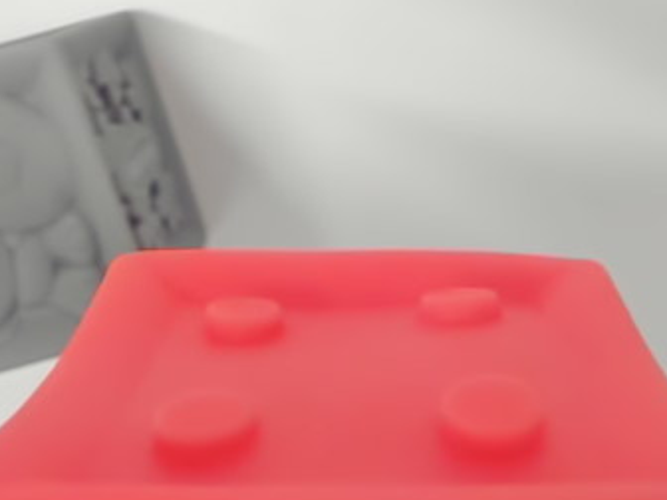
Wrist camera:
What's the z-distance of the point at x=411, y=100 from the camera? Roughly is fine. 22 cm
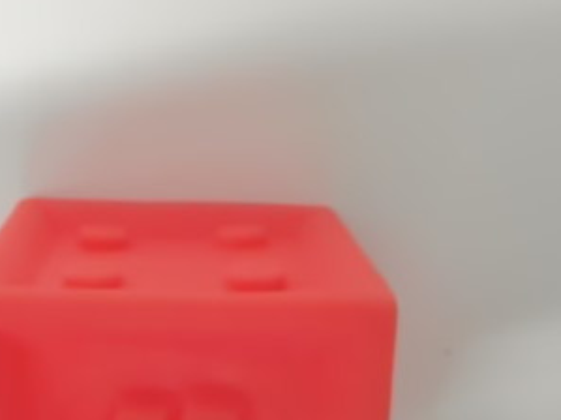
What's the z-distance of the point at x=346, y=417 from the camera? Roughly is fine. 12 cm
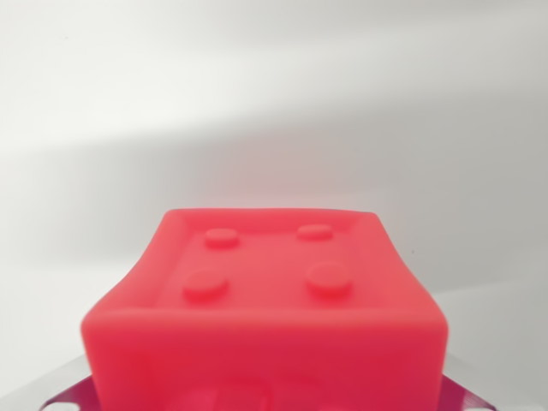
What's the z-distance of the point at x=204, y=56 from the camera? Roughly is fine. 13 cm
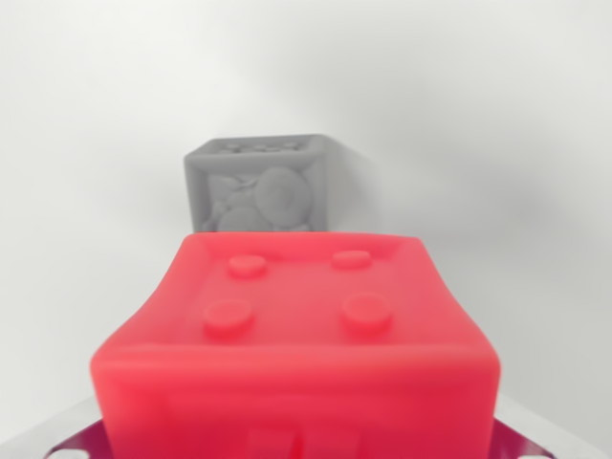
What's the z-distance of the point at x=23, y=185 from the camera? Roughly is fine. 25 cm
